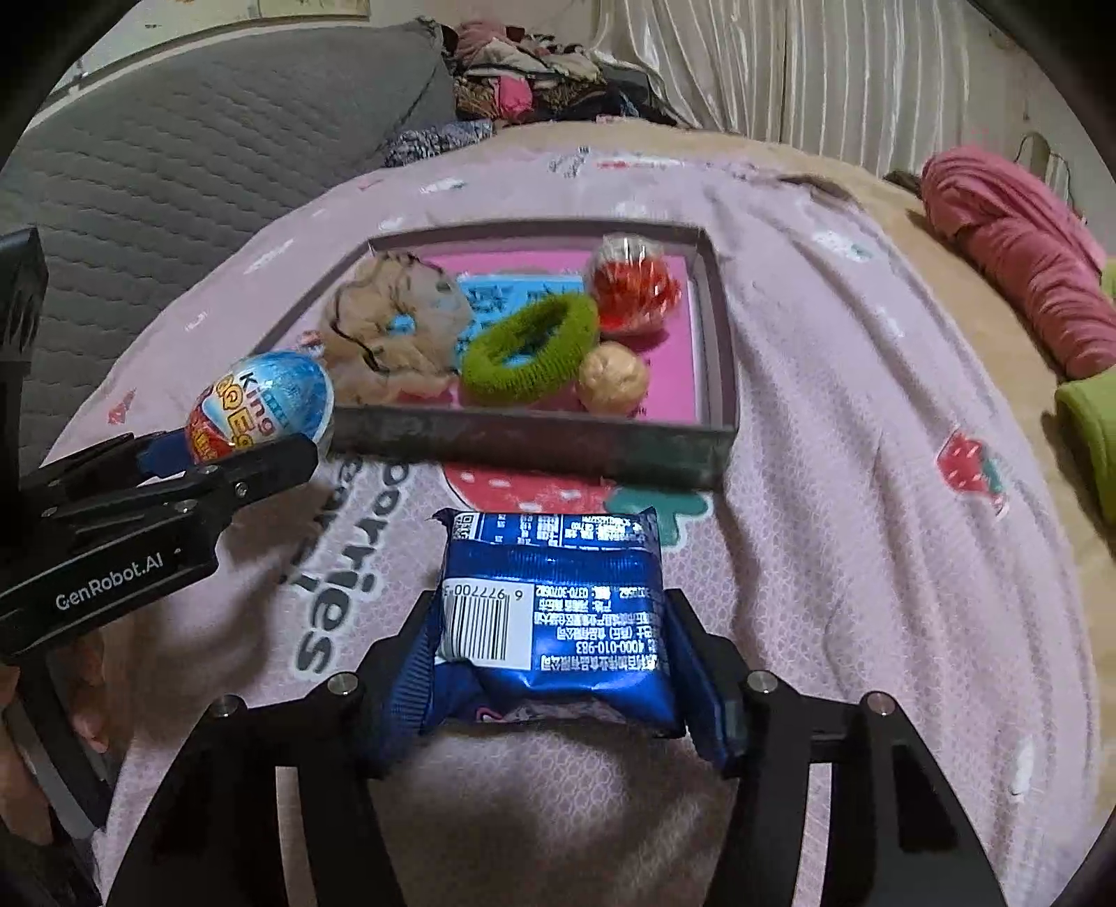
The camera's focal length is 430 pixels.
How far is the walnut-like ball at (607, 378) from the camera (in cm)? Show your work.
Real span ≈ 3.2 cm
Edges: (578, 372), (648, 387)
Span in the image = √((648 − 578)² + (387 − 372)²) = 72 px
Depth = focal length × real span / span in the image = 430 × 3.2 / 72 = 19.1 cm
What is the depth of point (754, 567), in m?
0.144
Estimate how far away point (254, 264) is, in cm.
43.2
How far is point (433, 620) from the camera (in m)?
0.098
